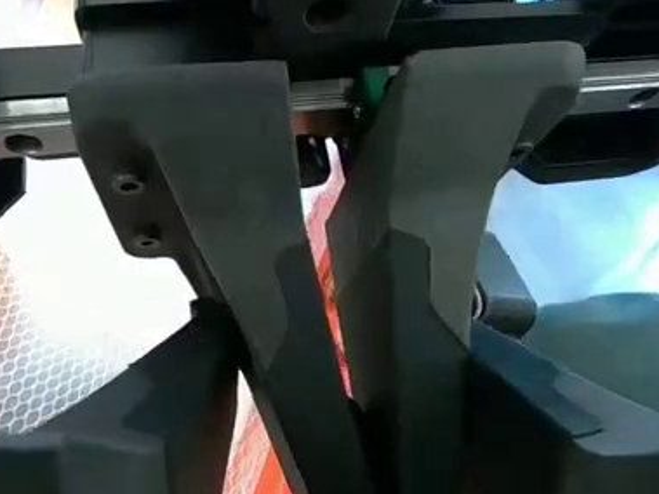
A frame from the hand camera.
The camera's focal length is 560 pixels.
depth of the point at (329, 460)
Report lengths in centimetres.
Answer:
7.9 centimetres
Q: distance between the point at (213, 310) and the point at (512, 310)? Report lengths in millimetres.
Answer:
151 millimetres
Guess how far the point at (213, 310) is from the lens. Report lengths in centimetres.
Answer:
9.4 centimetres
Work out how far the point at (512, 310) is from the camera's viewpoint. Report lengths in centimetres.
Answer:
21.8 centimetres
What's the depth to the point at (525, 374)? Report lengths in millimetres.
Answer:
76 millimetres
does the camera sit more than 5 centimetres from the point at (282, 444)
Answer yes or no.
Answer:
yes
